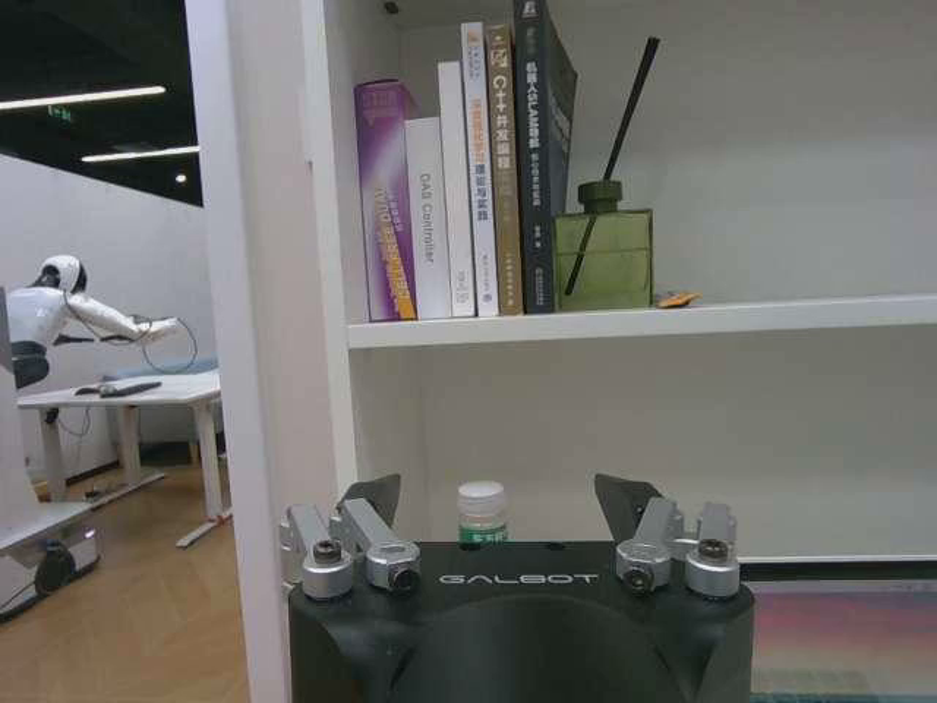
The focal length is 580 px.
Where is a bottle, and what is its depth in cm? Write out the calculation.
Position in the image: (483, 501)
Endpoints: (458, 511), (505, 511)
Size in the image = 505 - 458 = 47 px
Real size ≈ 3.9 cm
Distance from the camera = focal length · real size / size in the image = 580 · 3.9 / 47 = 48.1 cm
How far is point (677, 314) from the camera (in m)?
0.416
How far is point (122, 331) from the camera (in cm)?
253.3
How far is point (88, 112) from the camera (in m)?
6.132
